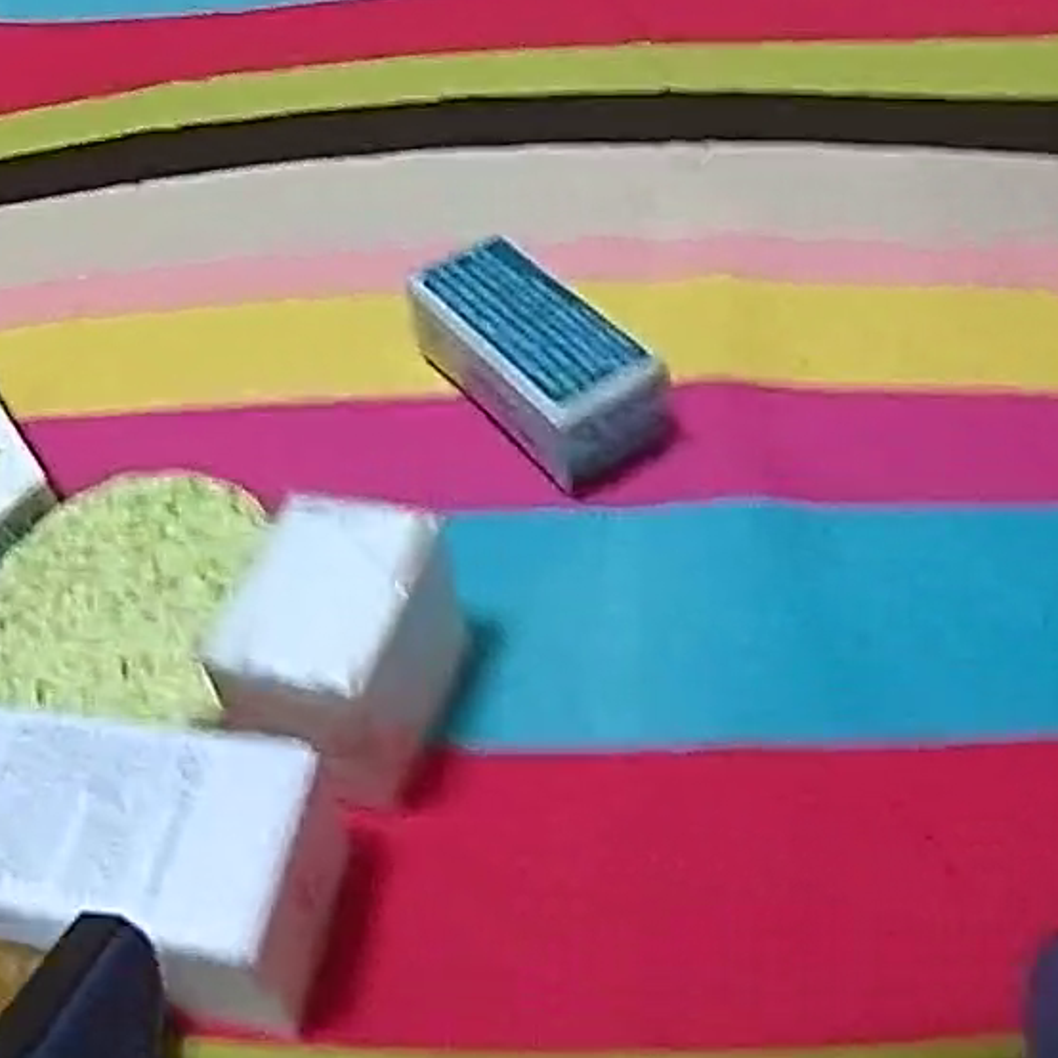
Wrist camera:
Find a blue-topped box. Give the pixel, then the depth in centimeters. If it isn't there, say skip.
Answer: [543, 356], 27 cm
